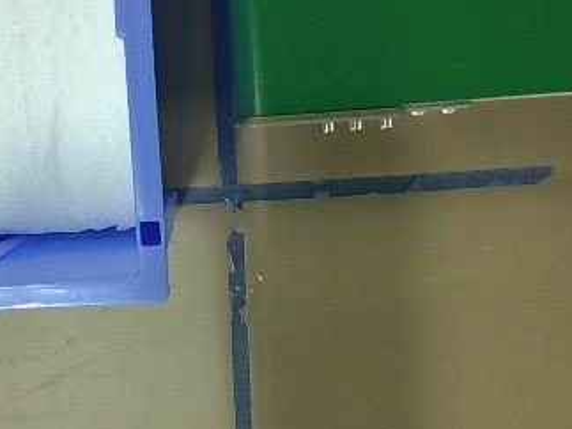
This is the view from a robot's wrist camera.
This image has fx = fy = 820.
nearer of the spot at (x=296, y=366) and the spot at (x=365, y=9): The spot at (x=365, y=9).
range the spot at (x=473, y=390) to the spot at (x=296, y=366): 11 centimeters.
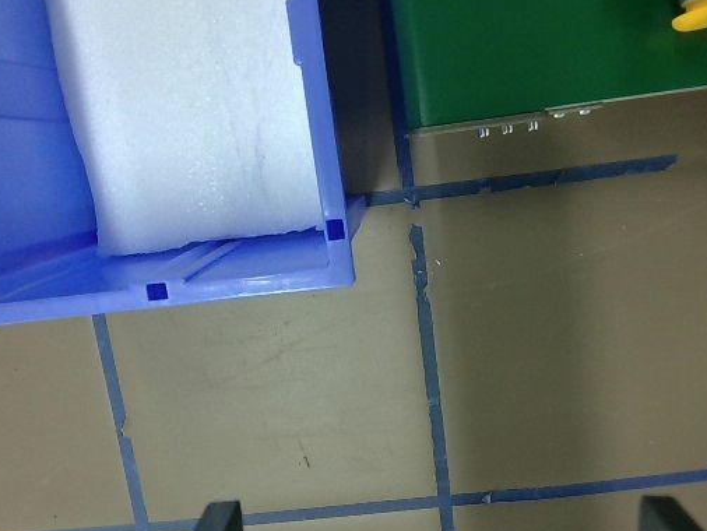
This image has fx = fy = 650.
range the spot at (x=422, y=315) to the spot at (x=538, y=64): 19 centimeters.
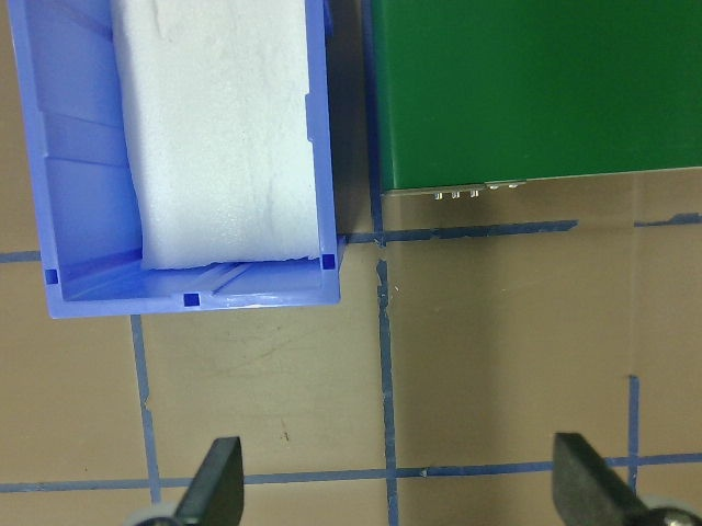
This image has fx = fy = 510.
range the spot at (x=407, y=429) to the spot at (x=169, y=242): 29 centimeters.
